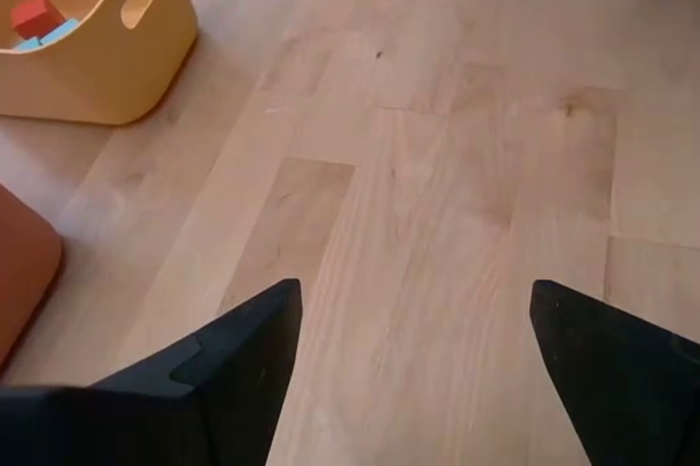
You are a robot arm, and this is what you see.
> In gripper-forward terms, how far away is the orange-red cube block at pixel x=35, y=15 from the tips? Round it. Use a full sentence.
Measured along the approach axis, the fingertips are short of the orange-red cube block at pixel x=35, y=15 by 28 centimeters.
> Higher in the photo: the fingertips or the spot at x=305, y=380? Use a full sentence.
In the photo, the fingertips appear higher than the spot at x=305, y=380.
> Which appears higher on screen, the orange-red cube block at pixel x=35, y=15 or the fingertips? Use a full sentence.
The orange-red cube block at pixel x=35, y=15 is higher in the image.
